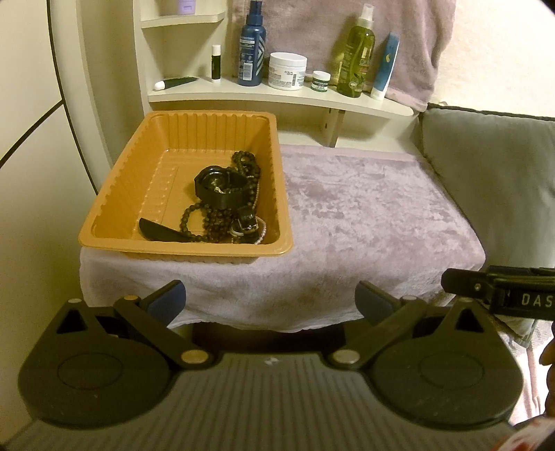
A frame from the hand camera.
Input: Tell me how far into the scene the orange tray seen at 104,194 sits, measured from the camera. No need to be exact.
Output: Approximately 25 cm
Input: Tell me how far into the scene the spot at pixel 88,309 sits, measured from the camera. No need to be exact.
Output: Approximately 7 cm
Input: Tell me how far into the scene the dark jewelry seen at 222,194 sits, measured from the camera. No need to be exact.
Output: Approximately 31 cm
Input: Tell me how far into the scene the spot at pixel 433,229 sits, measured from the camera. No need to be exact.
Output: Approximately 36 cm
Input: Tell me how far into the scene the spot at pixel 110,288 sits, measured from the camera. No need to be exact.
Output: Approximately 29 cm
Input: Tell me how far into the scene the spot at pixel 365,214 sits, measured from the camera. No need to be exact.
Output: Approximately 36 cm
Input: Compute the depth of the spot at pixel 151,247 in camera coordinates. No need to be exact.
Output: Approximately 22 cm
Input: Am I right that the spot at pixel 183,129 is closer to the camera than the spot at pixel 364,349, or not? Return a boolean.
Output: False
